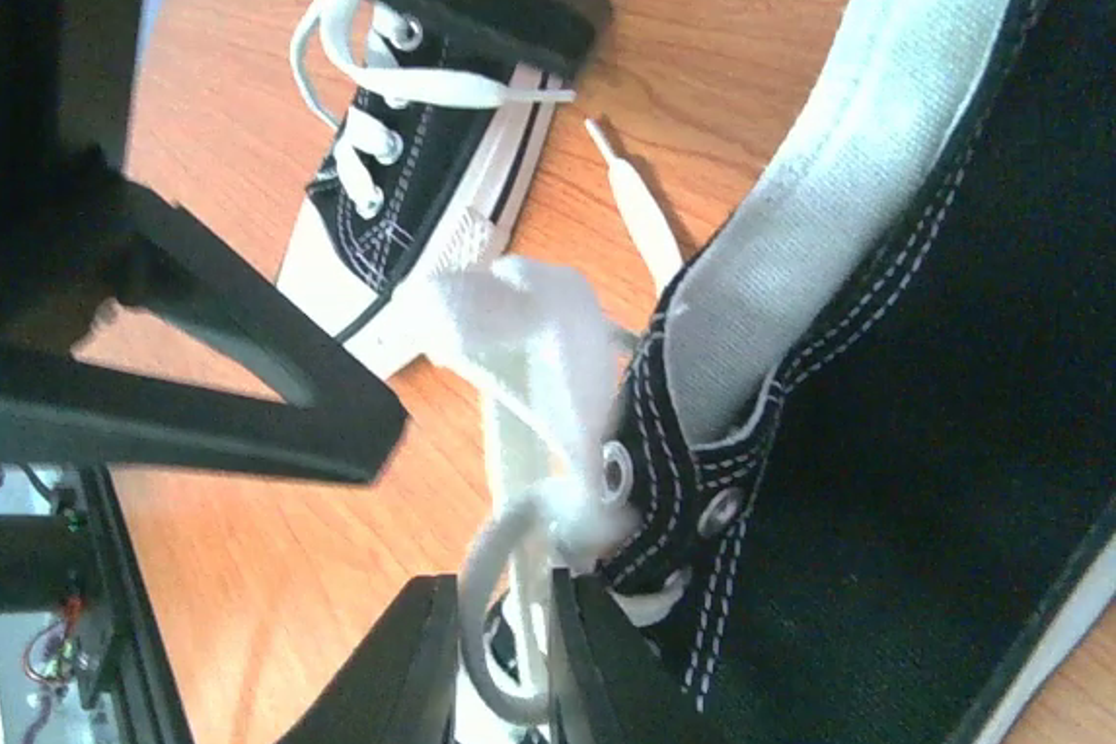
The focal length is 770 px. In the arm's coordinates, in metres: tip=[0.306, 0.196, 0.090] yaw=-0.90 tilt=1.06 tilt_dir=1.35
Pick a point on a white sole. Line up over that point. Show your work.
White sole: pixel (386, 343)
Where the gripper would land: (674, 609)
Gap right in the image ≈ -0.118 m
Gap up in the image ≈ 0.073 m
Image right, in the arm's axes = (cos(yaw), sin(yaw)) = (cos(-0.90), sin(-0.90)) = (0.622, -0.783)
Image up, in the arm's axes = (-sin(yaw), cos(yaw)) = (0.783, 0.622)
Move = gap right * image right + gap up * image up = -0.118 * (0.622, -0.783) + 0.073 * (0.783, 0.622) = (-0.016, 0.138) m
Target = tip + move = (0.306, 0.196) + (-0.016, 0.138) = (0.290, 0.334) m
Distance to move = sqrt((-0.016)^2 + 0.138^2) = 0.139 m
Already lined up (within 0.02 m)? 0.139 >= 0.02, so no
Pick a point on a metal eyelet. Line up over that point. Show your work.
Metal eyelet: pixel (723, 509)
Where the gripper would land: (674, 609)
Gap right in the image ≈ 0.008 m
Gap up in the image ≈ 0.015 m
Image right, in the arm's axes = (cos(yaw), sin(yaw)) = (cos(-0.90), sin(-0.90)) = (0.622, -0.783)
Image up, in the arm's axes = (-sin(yaw), cos(yaw)) = (0.783, 0.622)
Move = gap right * image right + gap up * image up = 0.008 * (0.622, -0.783) + 0.015 * (0.783, 0.622) = (0.017, 0.003) m
Target = tip + move = (0.306, 0.196) + (0.017, 0.003) = (0.323, 0.199) m
Distance to move = sqrt(0.017^2 + 0.003^2) = 0.017 m
Already lined up (within 0.02 m)? 0.017 < 0.02, so yes
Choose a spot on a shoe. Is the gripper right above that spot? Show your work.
Shoe: pixel (417, 189)
Where the gripper would land: (674, 609)
Gap right in the image ≈ -0.088 m
Gap up in the image ≈ 0.111 m
Image right, in the arm's axes = (cos(yaw), sin(yaw)) = (cos(-0.90), sin(-0.90)) = (0.622, -0.783)
Image up, in the arm's axes = (-sin(yaw), cos(yaw)) = (0.783, 0.622)
Move = gap right * image right + gap up * image up = -0.088 * (0.622, -0.783) + 0.111 * (0.783, 0.622) = (0.032, 0.138) m
Target = tip + move = (0.306, 0.196) + (0.032, 0.138) = (0.338, 0.334) m
Distance to move = sqrt(0.032^2 + 0.138^2) = 0.142 m
Lined up (within 0.02 m)? 0.142 >= 0.02, so no
